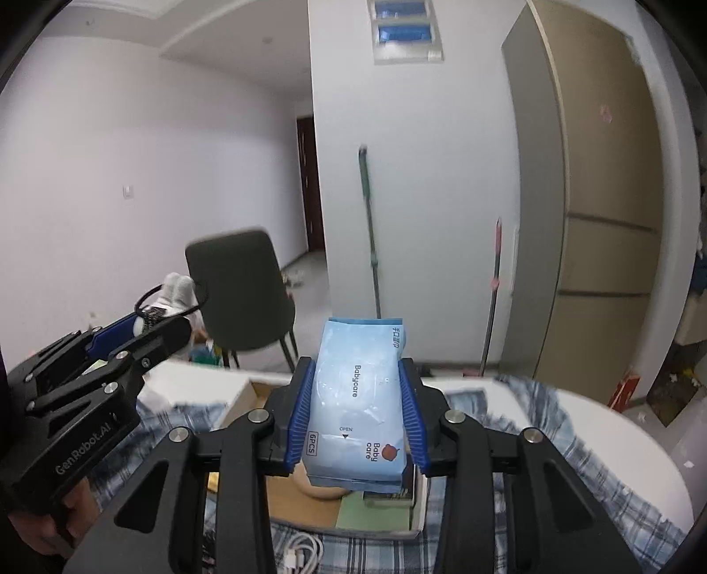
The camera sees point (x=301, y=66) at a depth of 2.16 m.
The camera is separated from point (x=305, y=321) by 2.29 m.
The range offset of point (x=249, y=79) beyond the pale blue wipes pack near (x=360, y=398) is 2.14 m.
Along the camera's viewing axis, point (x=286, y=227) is 3.59 m out.
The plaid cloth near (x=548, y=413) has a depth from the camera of 0.27 m.
